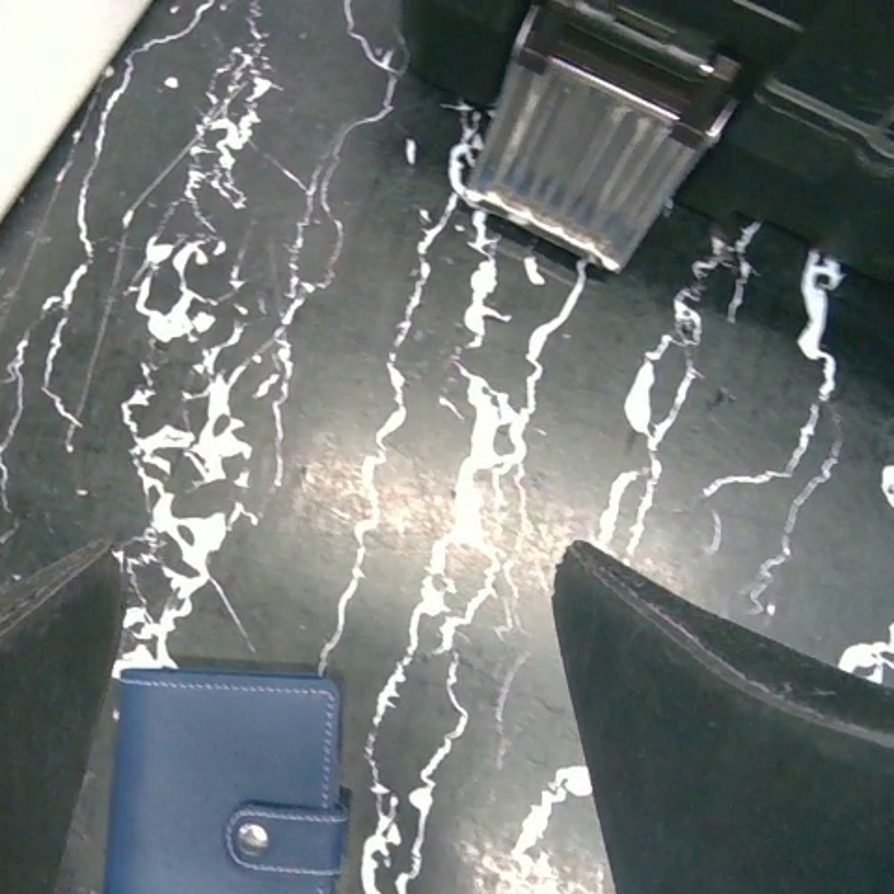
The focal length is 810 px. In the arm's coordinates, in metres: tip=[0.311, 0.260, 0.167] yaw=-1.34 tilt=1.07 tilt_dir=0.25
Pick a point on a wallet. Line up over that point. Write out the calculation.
Wallet: pixel (226, 805)
Where the gripper would land: (337, 582)
Gap right in the image ≈ -0.037 m
Gap up in the image ≈ -0.075 m
Image right, in the arm's axes = (cos(yaw), sin(yaw)) = (cos(-1.34), sin(-1.34)) = (0.229, -0.973)
Image up, in the arm's axes = (-sin(yaw), cos(yaw)) = (0.973, 0.229)
Move = gap right × image right + gap up × image up = -0.037 × (0.229, -0.973) + (-0.075) × (0.973, 0.229) = (-0.081, 0.019) m
New position = tip + move = (0.311, 0.260) + (-0.081, 0.019) = (0.230, 0.279) m
Distance to move = √((-0.081)² + 0.019²) = 0.083 m
Lined up already (within 0.02 m)? 0.083 ≥ 0.02, so no
